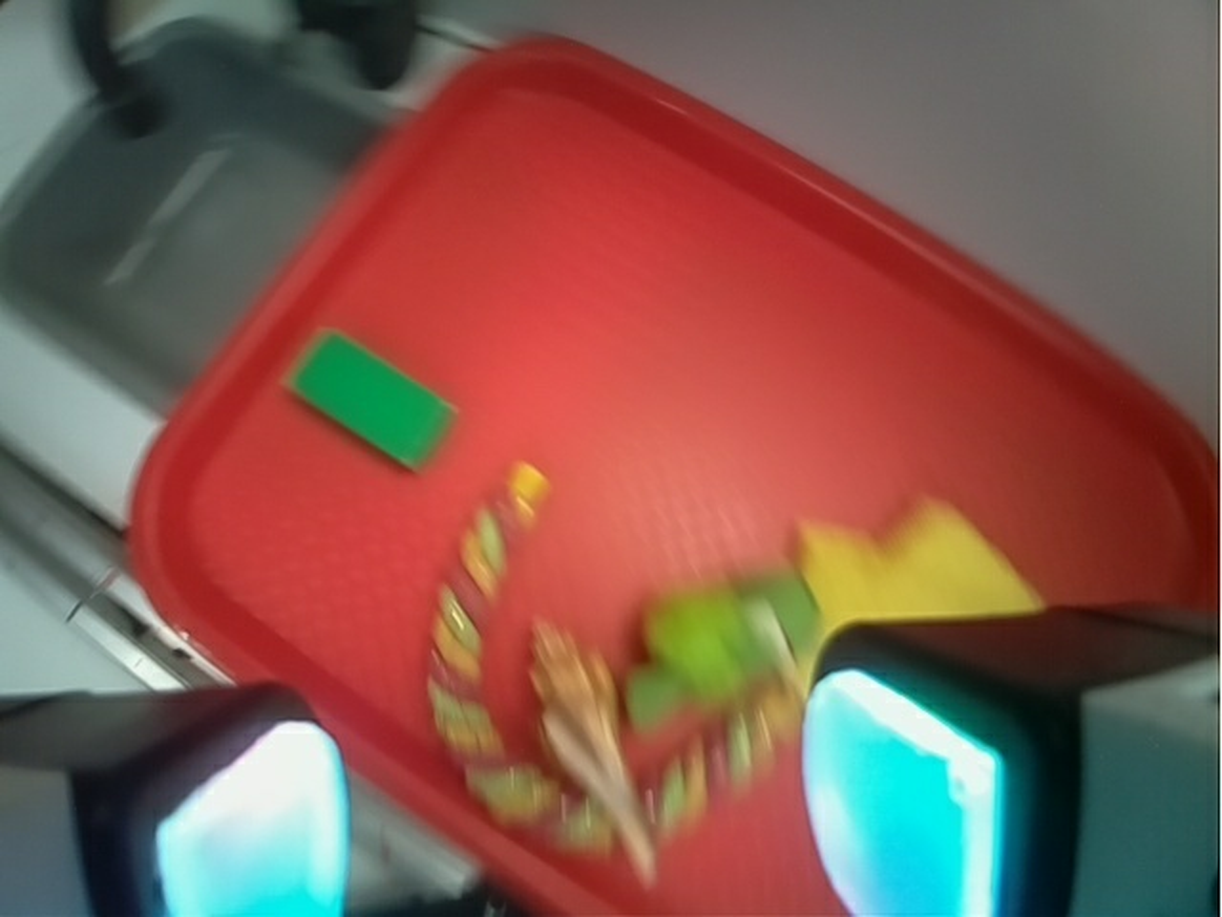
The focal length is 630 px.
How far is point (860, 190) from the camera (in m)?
0.273
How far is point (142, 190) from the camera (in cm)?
27.0
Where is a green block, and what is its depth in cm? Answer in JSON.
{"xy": [350, 383], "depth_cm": 24.4}
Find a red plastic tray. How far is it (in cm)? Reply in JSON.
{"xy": [655, 310], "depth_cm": 26.6}
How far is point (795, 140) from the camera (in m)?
0.273
